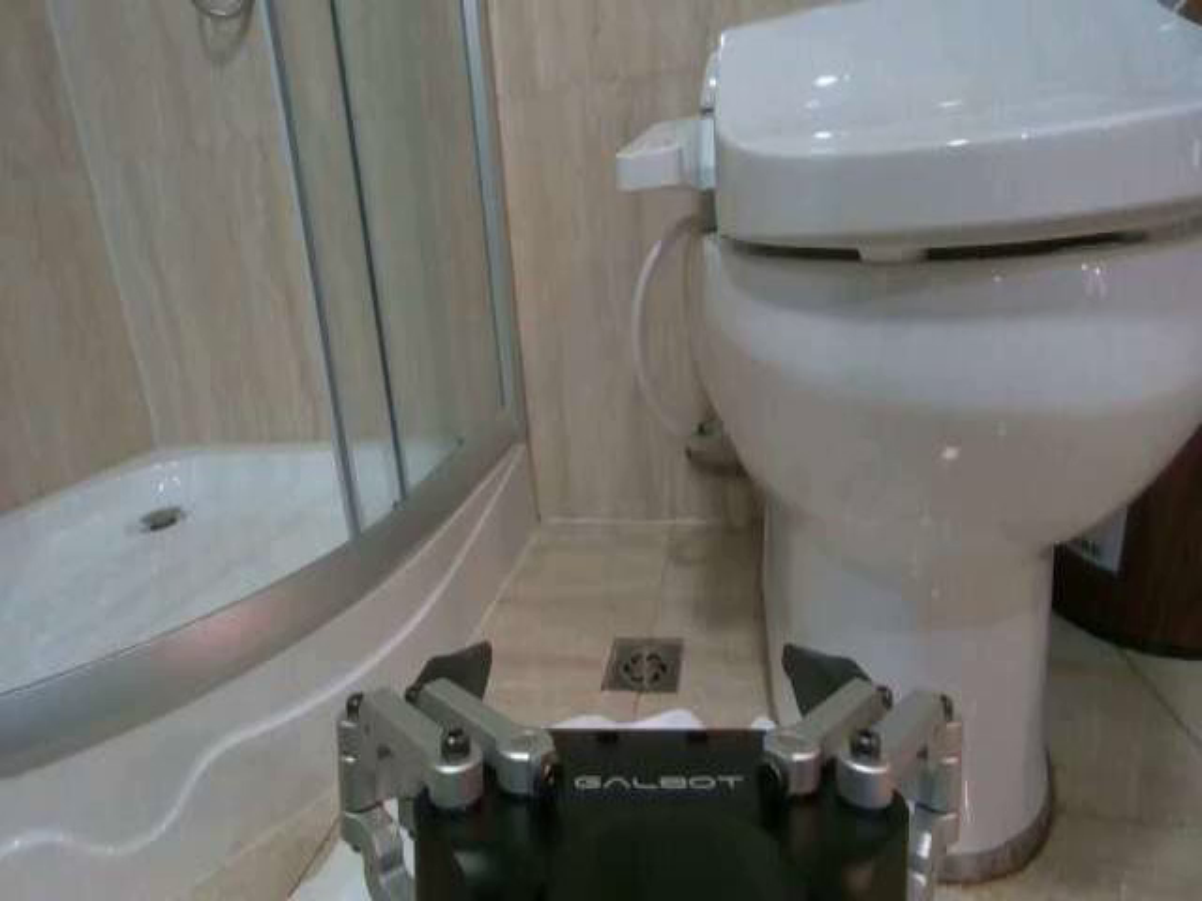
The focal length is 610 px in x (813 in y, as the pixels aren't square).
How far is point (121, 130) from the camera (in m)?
1.156
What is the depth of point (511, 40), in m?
1.009
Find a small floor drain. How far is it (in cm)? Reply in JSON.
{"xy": [645, 665], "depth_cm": 84.8}
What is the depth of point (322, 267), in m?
0.687
